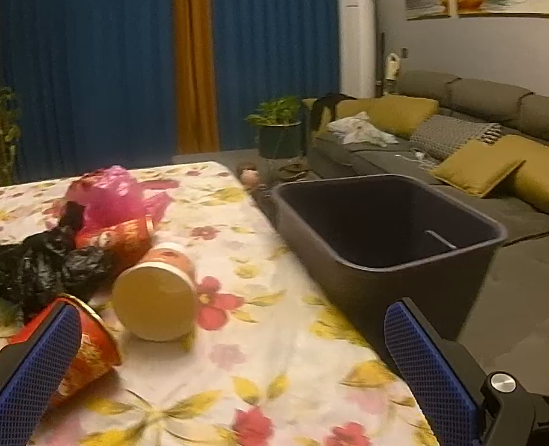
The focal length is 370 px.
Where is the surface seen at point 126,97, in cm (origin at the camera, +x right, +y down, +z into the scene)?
(-130.6, -112.1, 299.0)

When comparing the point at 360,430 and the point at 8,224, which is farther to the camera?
the point at 8,224

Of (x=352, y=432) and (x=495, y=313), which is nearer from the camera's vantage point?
(x=352, y=432)

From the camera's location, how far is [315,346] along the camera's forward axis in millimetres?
295

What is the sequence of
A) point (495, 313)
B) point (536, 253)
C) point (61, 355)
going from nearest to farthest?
point (61, 355)
point (495, 313)
point (536, 253)

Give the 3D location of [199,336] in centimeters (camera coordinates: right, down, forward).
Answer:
(-6.2, 9.8, 30.3)

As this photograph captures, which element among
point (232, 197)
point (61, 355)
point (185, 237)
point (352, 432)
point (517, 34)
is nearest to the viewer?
point (61, 355)

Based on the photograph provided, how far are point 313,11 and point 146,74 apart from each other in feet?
5.583

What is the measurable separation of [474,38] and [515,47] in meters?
0.408

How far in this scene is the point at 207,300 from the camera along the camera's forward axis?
352 mm

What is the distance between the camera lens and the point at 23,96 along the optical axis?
2.665m

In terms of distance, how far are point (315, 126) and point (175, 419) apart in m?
2.895

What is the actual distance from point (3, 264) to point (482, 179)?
1822mm

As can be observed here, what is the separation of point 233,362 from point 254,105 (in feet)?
10.923

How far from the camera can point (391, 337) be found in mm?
110

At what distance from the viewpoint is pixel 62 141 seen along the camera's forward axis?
115.57 inches

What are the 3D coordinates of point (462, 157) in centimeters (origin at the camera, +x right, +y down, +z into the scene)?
(99.6, -32.5, 176.5)

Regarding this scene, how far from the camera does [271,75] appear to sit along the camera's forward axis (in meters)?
3.312

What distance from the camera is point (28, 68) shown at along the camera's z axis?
2590 mm

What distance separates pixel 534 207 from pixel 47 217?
6.170ft

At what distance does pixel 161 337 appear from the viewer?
29.1 cm

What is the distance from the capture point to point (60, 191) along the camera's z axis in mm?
638

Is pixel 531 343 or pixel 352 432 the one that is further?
pixel 531 343
